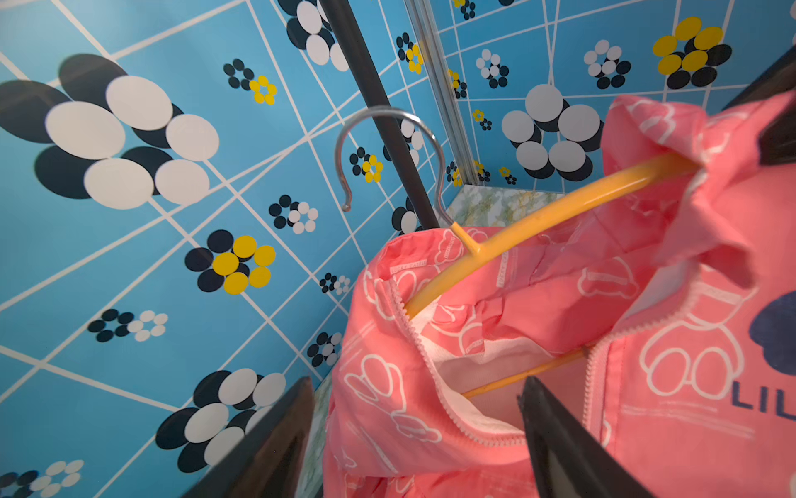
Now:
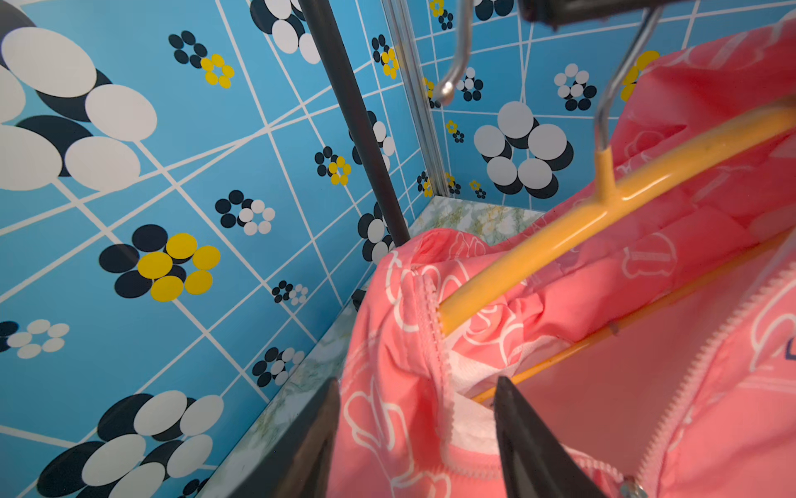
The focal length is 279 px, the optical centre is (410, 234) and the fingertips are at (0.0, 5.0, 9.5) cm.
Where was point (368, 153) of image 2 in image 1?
[396, 151]
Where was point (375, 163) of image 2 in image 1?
[402, 160]
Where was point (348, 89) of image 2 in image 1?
[374, 92]
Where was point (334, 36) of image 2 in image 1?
[359, 43]
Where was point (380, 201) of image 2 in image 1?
[410, 195]
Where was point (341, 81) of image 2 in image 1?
[367, 85]
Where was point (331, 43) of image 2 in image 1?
[357, 50]
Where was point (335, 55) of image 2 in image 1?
[360, 62]
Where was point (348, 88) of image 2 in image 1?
[374, 91]
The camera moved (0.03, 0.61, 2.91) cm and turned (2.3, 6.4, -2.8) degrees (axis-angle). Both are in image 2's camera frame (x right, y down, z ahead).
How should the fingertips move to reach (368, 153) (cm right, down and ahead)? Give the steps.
Same point in image 1: (396, 151)
Lens distortion: small
Corrected for the turn = (396, 151) rotated by (-2.3, -6.4, 2.8) degrees = (369, 161)
Disparity in y = 161 - 153 = 8 px, too small to triangulate
Depth by eye ≈ 28.9 cm
Right of the camera ≈ -4.4 cm
Down from the camera ≈ -7.8 cm
Offset = (right, down, depth) - fingertips = (-4.4, -7.8, 28.9) - (0.0, 5.0, 9.5) = (-4.4, -12.8, 19.4) cm
Would the fingertips close on that exact spot? no
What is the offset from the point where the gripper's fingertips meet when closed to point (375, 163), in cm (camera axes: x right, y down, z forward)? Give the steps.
Same point in image 1: (402, 160)
Lens distortion: small
Corrected for the turn = (402, 160) rotated by (-2.3, -6.4, 2.8) degrees = (374, 170)
Disparity in y = 170 - 163 = 7 px, too small to triangulate
Depth by eye ≈ 29.6 cm
Right of the camera ≈ -3.8 cm
Down from the camera ≈ -7.1 cm
Offset = (right, down, depth) - fingertips = (-3.8, -7.1, 29.6) - (0.0, 5.0, 9.5) = (-3.8, -12.1, 20.1) cm
Would the fingertips close on that exact spot? no
